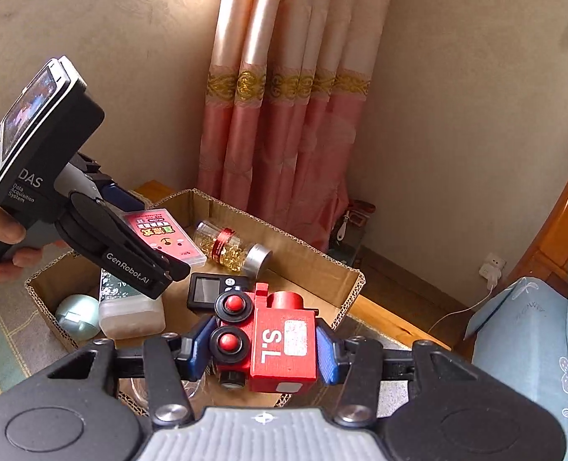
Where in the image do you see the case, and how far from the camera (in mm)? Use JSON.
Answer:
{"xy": [162, 228], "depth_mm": 283}

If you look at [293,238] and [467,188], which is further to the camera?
[467,188]

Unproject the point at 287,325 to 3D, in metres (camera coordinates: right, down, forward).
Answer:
(0.002, 0.038, 0.122)

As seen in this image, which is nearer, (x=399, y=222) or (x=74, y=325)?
(x=74, y=325)

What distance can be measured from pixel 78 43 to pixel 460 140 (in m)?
1.066

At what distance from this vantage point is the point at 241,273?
0.359 metres

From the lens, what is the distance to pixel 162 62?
448mm

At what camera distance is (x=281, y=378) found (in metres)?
0.110

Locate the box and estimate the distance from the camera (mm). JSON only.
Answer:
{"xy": [308, 253], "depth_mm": 351}

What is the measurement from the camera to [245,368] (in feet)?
0.367

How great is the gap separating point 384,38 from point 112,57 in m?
0.880

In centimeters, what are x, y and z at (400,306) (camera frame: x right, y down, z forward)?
(47.1, 29.8, 115.3)

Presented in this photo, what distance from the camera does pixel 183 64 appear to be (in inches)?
19.21

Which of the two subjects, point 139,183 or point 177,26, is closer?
point 177,26

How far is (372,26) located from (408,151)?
19.22 inches

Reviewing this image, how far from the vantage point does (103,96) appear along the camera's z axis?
0.385 m

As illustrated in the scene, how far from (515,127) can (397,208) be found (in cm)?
55.9

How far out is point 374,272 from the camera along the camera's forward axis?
1.270 metres

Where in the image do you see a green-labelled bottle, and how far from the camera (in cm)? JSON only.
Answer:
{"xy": [125, 303], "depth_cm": 25.2}

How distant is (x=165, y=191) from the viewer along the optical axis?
0.503 m
